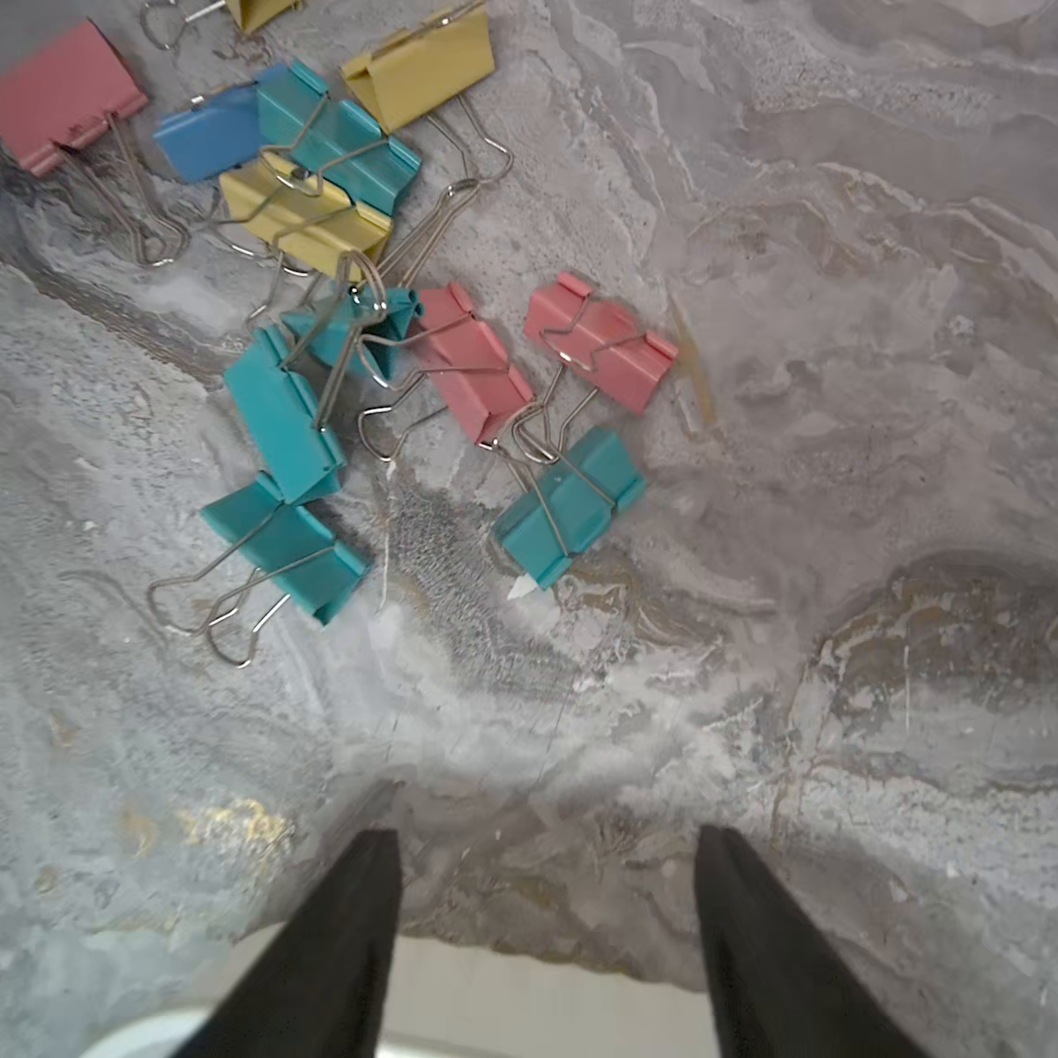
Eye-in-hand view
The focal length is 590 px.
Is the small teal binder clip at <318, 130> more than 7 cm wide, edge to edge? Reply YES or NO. NO.
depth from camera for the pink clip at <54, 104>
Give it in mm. 218 mm.
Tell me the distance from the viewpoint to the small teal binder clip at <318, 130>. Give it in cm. 20.5 cm.
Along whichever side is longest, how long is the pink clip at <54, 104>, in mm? 52 mm.
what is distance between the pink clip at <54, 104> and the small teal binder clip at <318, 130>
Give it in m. 0.105 m.
